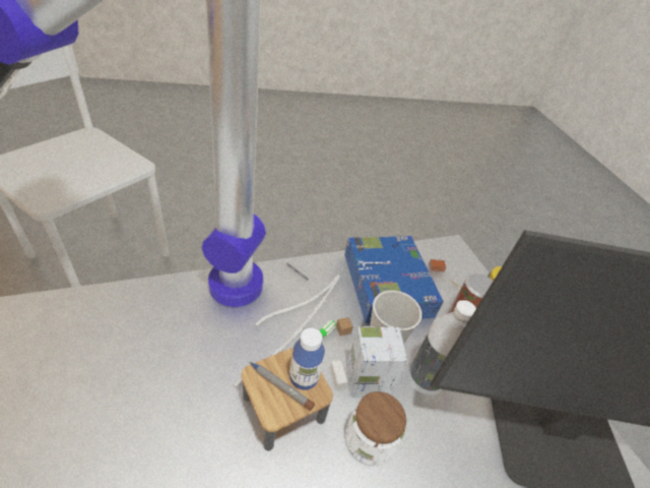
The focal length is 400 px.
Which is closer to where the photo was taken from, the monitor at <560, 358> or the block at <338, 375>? Of the monitor at <560, 358> and the block at <338, 375>, the shallower in depth is the monitor.
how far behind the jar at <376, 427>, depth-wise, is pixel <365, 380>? In this image, pixel <365, 380> is behind the jar at <376, 427> by roughly 0.09 metres.
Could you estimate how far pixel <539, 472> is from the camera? Pixel <539, 472> lies at roughly 0.66 metres from the camera.
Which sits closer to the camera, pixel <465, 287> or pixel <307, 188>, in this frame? Measured from the camera, the closer of pixel <465, 287> and pixel <307, 188> is pixel <465, 287>.
